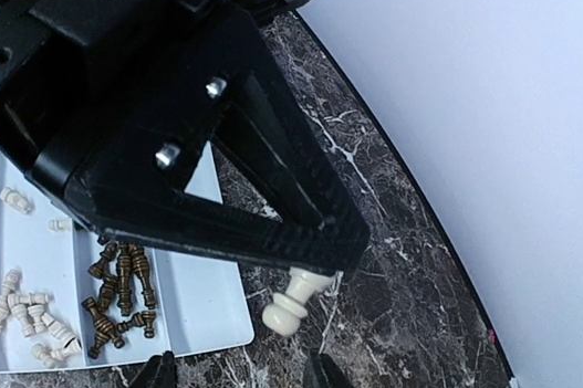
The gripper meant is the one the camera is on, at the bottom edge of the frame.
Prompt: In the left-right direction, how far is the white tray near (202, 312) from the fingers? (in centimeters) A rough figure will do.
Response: Left: 4 centimeters

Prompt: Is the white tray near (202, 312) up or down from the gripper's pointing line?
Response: Down

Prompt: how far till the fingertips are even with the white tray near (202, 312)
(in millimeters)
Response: About 217 millimeters

